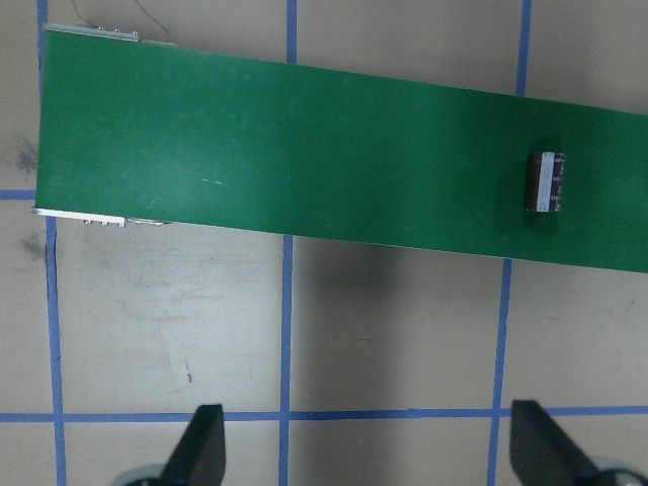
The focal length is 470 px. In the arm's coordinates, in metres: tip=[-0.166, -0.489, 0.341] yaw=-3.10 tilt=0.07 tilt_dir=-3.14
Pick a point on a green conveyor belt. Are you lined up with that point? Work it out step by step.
Green conveyor belt: pixel (158, 132)
Where the gripper would land: (317, 263)
Gap right in the image ≈ -0.141 m
Gap up in the image ≈ 0.129 m
Image right, in the arm's axes = (cos(yaw), sin(yaw)) = (cos(-3.10), sin(-3.10)) = (-0.999, -0.042)
Image up, in the arm's axes = (-sin(yaw), cos(yaw)) = (0.042, -0.999)
Move = gap right × image right + gap up × image up = -0.141 × (-0.999, -0.042) + 0.129 × (0.042, -0.999) = (0.146, -0.123) m
New position = tip + move = (-0.166, -0.489) + (0.146, -0.123) = (-0.020, -0.612) m
Length of the move = √(0.146² + (-0.123)²) = 0.191 m
Lined up (within 0.02 m)? 0.191 ≥ 0.02, so no
